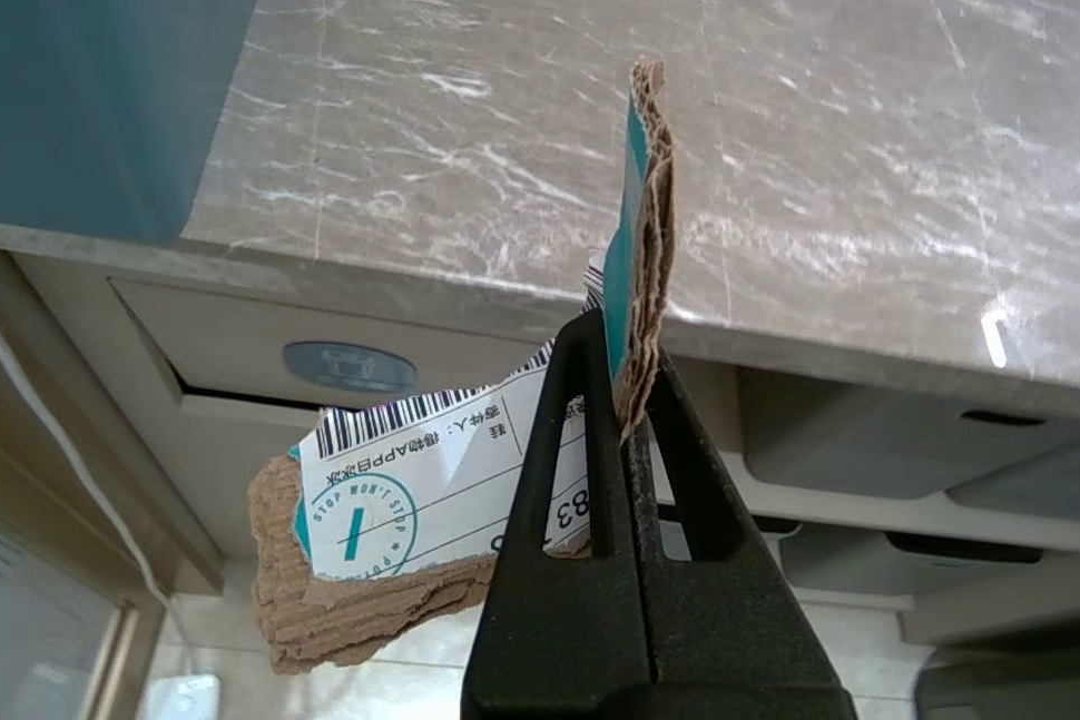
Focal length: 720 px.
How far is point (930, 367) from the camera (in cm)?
42.3
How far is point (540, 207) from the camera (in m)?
0.397
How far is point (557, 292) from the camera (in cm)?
37.3
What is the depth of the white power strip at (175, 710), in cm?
94.7
